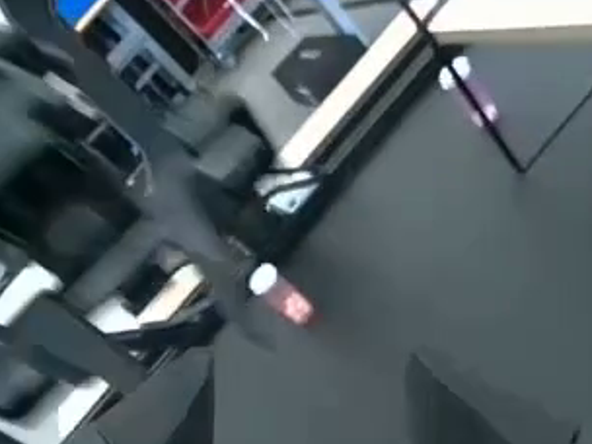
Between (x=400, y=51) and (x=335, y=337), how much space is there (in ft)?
1.271

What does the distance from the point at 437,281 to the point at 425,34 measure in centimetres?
18.3

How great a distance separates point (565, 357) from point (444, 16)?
0.236 meters

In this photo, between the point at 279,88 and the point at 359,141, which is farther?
the point at 279,88

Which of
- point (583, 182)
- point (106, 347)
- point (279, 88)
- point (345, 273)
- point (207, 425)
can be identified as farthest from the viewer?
point (279, 88)

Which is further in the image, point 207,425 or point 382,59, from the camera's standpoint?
point 382,59

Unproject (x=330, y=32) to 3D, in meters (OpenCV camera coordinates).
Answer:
(0.164, -0.969, 3.315)

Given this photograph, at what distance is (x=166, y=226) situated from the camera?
0.921 ft

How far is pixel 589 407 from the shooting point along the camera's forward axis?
1.158 feet

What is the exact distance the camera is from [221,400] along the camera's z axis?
58.1cm

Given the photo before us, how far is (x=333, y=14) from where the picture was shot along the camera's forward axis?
2.913 meters

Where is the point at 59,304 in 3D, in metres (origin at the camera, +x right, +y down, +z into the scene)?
(-0.103, 0.036, 0.265)

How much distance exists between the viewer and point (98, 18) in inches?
160.50

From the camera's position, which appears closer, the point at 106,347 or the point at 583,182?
the point at 106,347

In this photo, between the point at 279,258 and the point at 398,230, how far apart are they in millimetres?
155

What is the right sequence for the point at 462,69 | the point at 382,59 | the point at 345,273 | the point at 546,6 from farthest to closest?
the point at 382,59
the point at 462,69
the point at 345,273
the point at 546,6

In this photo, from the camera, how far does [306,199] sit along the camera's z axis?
0.682 meters

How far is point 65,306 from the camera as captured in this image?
0.880ft

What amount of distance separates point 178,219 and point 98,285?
0.051 m

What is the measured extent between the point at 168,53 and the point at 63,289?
426.6 centimetres

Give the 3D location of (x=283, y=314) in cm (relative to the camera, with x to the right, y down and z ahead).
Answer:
(-1.4, 8.9, 60.3)

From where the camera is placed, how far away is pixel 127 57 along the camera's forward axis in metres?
4.217

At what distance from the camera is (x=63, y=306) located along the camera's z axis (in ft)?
0.873
